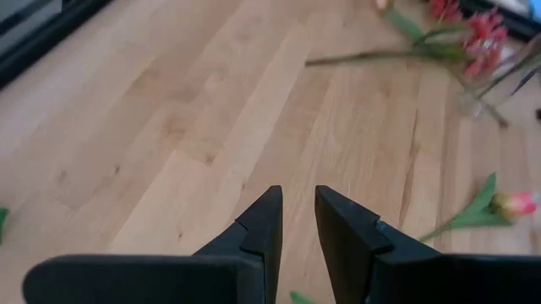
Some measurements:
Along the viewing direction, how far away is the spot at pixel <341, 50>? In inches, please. 18 in.
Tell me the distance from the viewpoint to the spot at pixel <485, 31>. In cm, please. 50 cm.
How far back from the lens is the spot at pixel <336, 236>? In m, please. 0.08 m.
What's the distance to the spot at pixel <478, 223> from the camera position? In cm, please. 34 cm.
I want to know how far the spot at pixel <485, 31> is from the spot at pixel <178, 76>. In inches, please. 22 in.
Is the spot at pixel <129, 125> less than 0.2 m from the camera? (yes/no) No.
